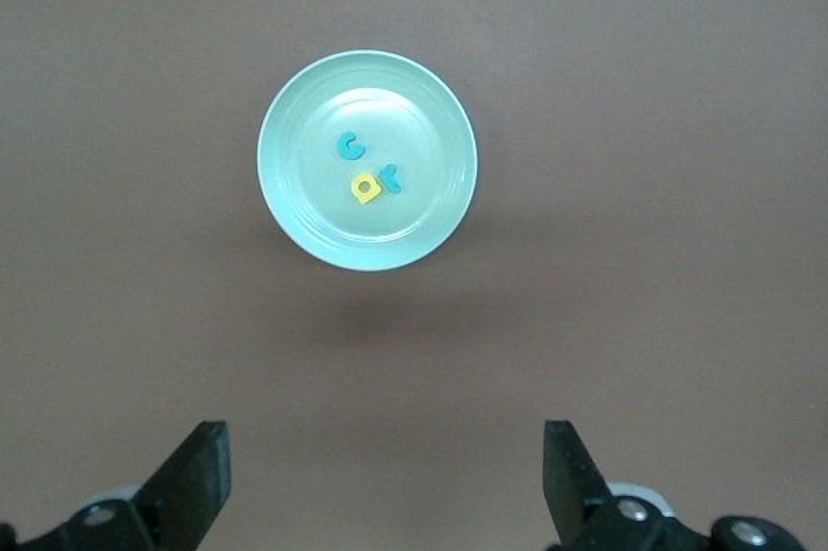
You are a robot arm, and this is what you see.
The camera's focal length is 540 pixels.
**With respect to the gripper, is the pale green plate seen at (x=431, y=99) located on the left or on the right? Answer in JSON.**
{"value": "right"}

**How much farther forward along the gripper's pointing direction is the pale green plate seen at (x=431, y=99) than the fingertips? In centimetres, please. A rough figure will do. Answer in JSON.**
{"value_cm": 33}

